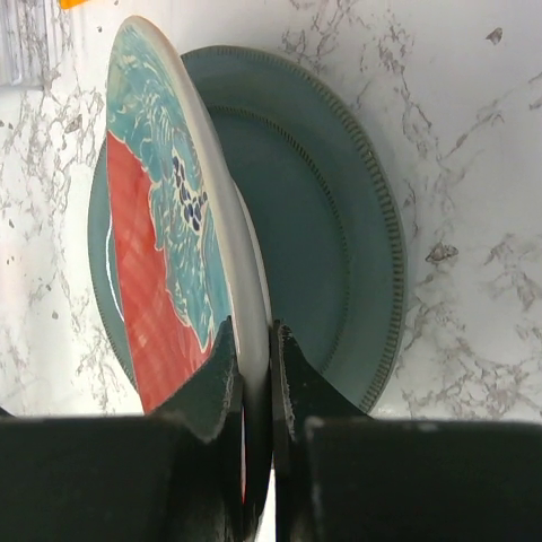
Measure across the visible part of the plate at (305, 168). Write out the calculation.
True size ≈ 16.2 cm
Edge pixels: (261, 52), (381, 391)
Size in the image = sqrt((381 - 261)^2 + (391 - 52)^2) = 360 px
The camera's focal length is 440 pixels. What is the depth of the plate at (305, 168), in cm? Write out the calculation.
Distance from the camera = focal length * true size / size in the image = 440 * 16.2 / 360 = 19.8 cm
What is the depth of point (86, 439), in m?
0.03
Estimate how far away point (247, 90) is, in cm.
20.8
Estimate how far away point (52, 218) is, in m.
0.37
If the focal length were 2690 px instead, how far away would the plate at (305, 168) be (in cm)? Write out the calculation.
Distance from the camera = focal length * true size / size in the image = 2690 * 16.2 / 360 = 121.0 cm
